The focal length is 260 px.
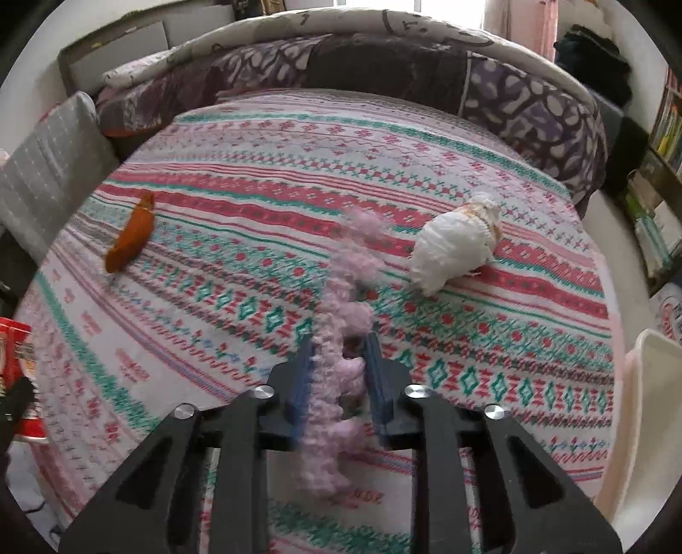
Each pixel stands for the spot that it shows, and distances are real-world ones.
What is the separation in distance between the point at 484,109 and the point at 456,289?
341 mm

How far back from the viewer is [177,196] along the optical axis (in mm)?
205

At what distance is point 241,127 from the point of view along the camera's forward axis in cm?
25.4

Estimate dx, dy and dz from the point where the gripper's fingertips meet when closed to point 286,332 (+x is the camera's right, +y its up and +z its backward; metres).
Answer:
(-0.030, 0.009, -0.004)

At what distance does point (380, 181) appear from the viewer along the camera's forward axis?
0.193 meters

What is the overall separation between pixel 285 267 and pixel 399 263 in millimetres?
68

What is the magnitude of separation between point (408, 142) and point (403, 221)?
4.25 inches

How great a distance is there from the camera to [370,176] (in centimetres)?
19.7

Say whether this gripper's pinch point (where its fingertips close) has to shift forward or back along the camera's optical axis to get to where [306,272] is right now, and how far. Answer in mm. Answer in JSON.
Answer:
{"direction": "forward", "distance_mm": 23}

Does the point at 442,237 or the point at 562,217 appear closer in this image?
the point at 442,237

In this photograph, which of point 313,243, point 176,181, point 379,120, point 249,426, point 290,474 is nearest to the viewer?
point 249,426

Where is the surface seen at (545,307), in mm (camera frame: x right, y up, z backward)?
(130, -18, -129)

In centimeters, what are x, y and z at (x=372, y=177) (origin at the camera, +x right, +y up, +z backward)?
(2.5, 8.0, -19.6)

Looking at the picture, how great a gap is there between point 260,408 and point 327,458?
42mm

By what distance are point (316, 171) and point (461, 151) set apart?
0.476 ft

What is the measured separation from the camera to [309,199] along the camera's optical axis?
7.30 inches

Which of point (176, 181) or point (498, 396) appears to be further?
point (176, 181)

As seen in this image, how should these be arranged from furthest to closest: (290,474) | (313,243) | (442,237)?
1. (313,243)
2. (442,237)
3. (290,474)

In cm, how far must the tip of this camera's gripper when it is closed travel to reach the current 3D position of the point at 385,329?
2.4

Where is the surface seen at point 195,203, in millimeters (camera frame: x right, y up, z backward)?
(-126, 65, -196)

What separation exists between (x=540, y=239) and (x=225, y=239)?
9.28 inches

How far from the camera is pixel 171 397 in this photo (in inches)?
4.40

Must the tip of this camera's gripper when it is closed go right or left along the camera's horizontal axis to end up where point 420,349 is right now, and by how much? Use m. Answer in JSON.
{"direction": "right", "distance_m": 0.039}

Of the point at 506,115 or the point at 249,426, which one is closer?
the point at 249,426

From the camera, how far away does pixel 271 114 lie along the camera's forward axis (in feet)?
0.884

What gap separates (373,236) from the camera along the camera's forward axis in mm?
150

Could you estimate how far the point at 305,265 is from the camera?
0.154m
